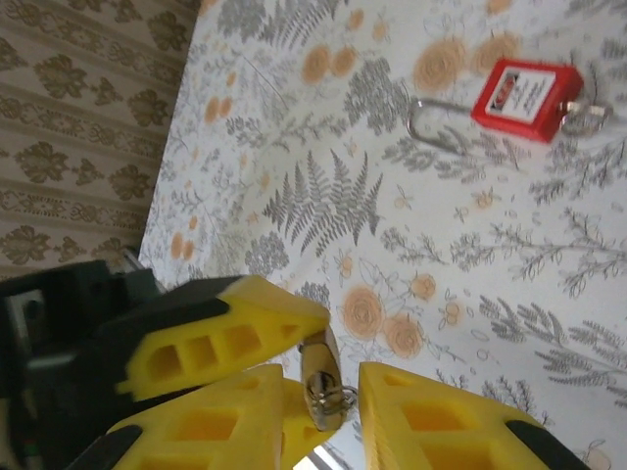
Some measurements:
depth at the spot at pixel (340, 45): 14.3 inches
camera-to-spot at pixel (413, 323) distance: 10.5 inches
camera depth of the spot at pixel (312, 339): 4.9 inches
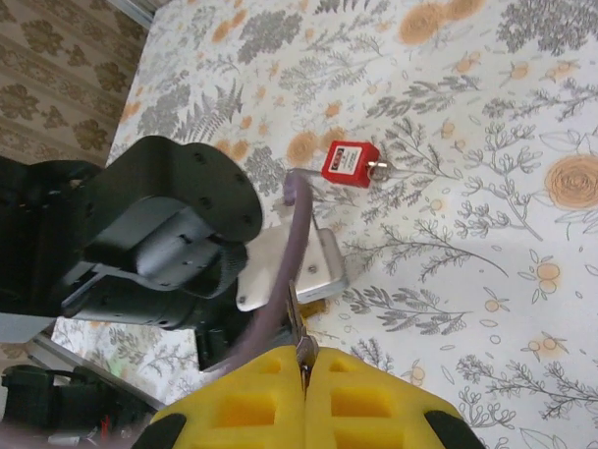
depth at the spot at pixel (382, 37): 15.9 inches
camera-to-spot at pixel (122, 238) distance: 6.8 inches
camera depth of the spot at pixel (329, 78): 17.1 inches
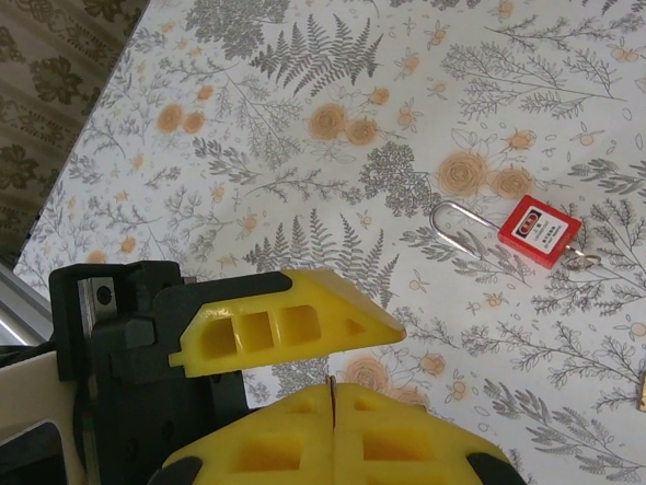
depth at the spot at pixel (358, 149): 16.3 inches
camera-to-spot at pixel (333, 350) distance: 4.7 inches
camera depth of the spot at pixel (38, 129): 24.3 inches
